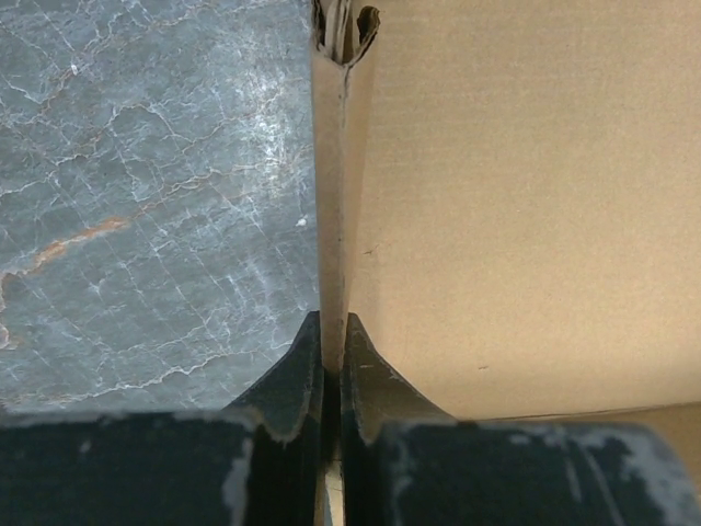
Prompt: How far off is pixel (103, 376) from pixel (22, 38)?
A) 165 mm B) 116 mm
Response: A

Prompt: How far off is pixel (255, 173) from pixel (558, 118)?
A) 54 mm B) 117 mm C) 170 mm D) 80 mm
Response: B

Prompt: How far off is pixel (698, 57) from pixel (669, 327)?
A) 113 mm B) 161 mm C) 79 mm
Response: A

